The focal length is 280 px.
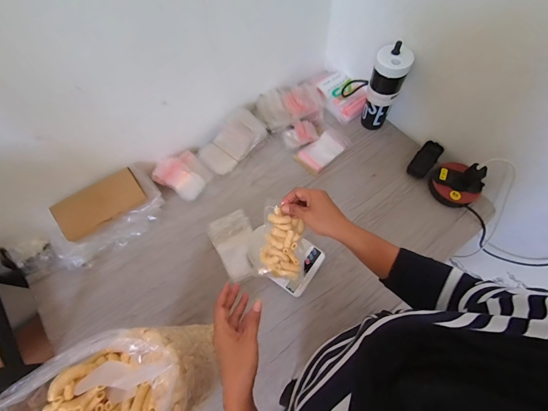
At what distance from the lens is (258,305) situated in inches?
16.89

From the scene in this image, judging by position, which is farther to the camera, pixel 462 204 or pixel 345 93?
pixel 345 93

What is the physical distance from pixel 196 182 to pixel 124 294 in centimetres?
34.3

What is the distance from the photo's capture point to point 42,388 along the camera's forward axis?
392 mm

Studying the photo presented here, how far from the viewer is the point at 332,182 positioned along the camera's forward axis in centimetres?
79.7

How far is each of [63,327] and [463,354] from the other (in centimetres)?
80.6

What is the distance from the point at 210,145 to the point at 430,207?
2.084 ft

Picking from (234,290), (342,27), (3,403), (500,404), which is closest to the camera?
(500,404)

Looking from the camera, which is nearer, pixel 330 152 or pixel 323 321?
pixel 323 321

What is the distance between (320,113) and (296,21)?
0.290 m

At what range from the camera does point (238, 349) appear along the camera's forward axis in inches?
15.47

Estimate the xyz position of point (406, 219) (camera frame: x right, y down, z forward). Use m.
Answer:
(0.343, 0.037, 0.733)

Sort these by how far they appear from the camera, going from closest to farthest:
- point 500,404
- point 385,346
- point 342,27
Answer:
point 500,404 → point 385,346 → point 342,27

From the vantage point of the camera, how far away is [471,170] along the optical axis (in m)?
0.718

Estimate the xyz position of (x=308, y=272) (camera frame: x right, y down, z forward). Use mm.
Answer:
(83, 165, 694)

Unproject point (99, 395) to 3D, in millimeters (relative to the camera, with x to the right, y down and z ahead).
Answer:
(-239, 261, 389)

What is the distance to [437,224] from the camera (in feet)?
2.361

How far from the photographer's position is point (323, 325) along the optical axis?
0.640 metres

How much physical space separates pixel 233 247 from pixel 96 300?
1.183 ft

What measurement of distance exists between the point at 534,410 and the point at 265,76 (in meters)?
1.031

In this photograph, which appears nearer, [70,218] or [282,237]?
[282,237]

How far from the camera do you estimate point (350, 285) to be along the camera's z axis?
68.7 cm

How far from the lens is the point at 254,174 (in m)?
0.839
